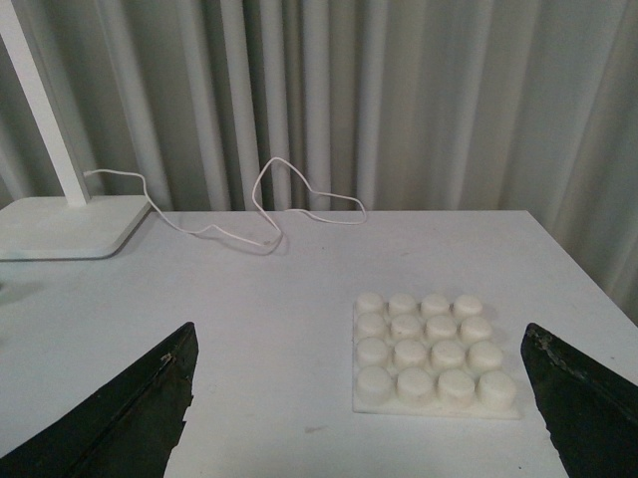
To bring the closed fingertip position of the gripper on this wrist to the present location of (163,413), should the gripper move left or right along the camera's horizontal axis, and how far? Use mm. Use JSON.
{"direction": "left", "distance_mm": 40}

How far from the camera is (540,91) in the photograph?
55.4 cm

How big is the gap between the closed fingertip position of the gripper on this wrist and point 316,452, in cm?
21.9

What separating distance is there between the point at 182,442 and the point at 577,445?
0.275 meters

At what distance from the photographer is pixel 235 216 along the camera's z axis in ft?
1.906

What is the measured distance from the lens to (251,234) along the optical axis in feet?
1.766

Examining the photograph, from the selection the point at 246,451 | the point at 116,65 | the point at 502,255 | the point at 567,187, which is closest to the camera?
the point at 246,451

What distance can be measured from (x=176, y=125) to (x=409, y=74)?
0.344 m

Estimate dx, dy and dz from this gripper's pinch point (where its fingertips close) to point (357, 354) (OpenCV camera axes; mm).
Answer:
(24, 71, 236)

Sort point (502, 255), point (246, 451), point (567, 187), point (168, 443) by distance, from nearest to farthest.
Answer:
1. point (168, 443)
2. point (246, 451)
3. point (502, 255)
4. point (567, 187)

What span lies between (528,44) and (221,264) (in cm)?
48.8

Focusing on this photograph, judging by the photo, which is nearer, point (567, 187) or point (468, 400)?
point (468, 400)

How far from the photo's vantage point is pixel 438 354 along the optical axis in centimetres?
32.9

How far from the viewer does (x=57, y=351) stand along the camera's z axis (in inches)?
13.89

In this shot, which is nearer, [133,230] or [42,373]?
[42,373]

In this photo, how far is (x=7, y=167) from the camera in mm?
616

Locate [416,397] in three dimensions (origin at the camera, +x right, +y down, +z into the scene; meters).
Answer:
(0.073, 0.116, 0.297)

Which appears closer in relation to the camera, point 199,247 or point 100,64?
point 199,247

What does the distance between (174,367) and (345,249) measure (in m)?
0.426

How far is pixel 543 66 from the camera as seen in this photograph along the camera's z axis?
0.537 metres

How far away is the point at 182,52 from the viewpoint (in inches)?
21.03

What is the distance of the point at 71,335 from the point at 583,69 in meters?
0.678

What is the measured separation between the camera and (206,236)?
53.4cm

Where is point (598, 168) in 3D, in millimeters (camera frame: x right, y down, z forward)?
(418, -112, 588)

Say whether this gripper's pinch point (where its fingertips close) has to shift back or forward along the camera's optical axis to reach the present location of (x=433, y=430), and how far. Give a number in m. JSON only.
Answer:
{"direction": "forward", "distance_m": 0.192}

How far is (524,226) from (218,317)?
0.430 m

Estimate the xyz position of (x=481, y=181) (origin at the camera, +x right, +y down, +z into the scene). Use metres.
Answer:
(0.256, -0.098, 0.622)
